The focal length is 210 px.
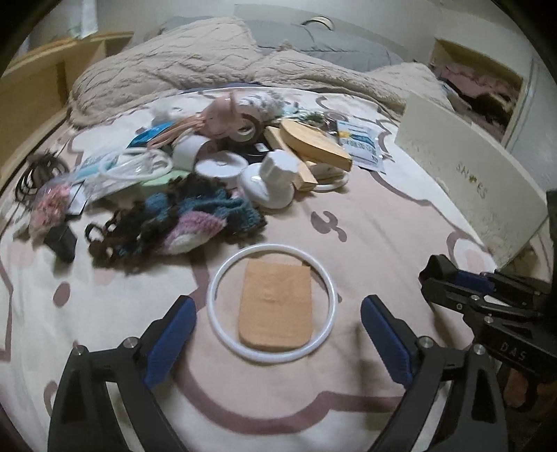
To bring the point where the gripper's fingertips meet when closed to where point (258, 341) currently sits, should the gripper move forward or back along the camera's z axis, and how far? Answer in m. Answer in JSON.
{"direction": "back", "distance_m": 0.026}

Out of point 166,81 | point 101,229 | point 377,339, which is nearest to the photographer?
point 377,339

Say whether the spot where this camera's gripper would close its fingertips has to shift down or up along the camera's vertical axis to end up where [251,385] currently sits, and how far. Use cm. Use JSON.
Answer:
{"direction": "down", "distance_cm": 4.2}

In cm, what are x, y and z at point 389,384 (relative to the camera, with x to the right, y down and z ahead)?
(7.0, 9.0, 9.6)

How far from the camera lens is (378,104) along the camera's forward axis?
0.430 m

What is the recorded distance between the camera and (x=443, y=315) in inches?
4.98

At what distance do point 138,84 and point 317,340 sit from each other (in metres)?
0.572

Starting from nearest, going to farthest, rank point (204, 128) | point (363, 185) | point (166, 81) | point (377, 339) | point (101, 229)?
point (377, 339) → point (101, 229) → point (204, 128) → point (363, 185) → point (166, 81)

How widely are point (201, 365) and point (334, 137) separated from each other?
31.1 centimetres

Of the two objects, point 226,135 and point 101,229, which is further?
point 226,135

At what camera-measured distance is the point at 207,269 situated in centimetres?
13.8

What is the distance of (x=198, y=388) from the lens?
8.6cm

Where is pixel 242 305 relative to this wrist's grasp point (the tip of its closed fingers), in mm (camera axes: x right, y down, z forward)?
(-19, 3, -13)

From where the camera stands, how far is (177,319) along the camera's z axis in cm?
8.9

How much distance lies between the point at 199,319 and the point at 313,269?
0.082 meters

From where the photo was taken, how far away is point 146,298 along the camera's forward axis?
11.4 centimetres

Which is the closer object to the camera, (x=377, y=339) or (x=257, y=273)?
(x=377, y=339)

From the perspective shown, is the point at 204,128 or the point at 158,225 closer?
the point at 158,225

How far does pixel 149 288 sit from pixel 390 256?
18.2cm

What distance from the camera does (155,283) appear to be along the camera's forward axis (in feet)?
0.403

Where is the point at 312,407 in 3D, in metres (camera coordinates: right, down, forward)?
(0.019, 0.090, 0.088)

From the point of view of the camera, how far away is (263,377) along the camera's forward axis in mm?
97

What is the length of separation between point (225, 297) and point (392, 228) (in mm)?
158

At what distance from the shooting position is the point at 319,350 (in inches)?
4.36

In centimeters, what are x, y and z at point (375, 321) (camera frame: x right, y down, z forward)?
(4.9, 4.1, 9.3)

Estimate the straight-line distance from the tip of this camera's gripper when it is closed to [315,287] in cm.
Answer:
2.7

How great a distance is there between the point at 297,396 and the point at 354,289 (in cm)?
8.0
